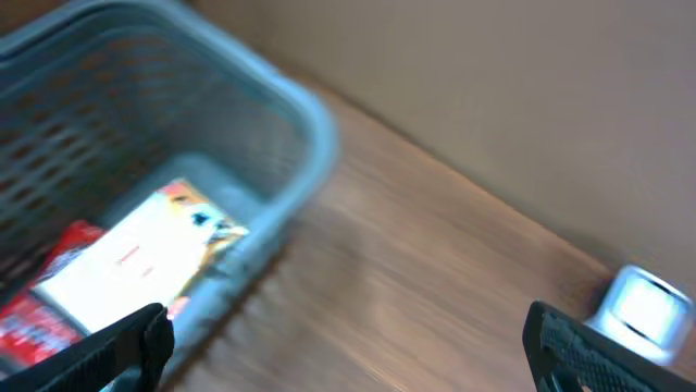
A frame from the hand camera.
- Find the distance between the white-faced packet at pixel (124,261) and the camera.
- 18.2 inches
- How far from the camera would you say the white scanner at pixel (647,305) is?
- 20.8 inches
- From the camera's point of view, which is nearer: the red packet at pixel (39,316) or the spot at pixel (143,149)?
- the red packet at pixel (39,316)
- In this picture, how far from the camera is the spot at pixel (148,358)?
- 3.3 inches
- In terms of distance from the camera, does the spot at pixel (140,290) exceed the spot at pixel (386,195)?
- no
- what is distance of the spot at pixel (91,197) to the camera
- 18.8 inches
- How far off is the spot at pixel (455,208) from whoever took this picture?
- 25.2 inches
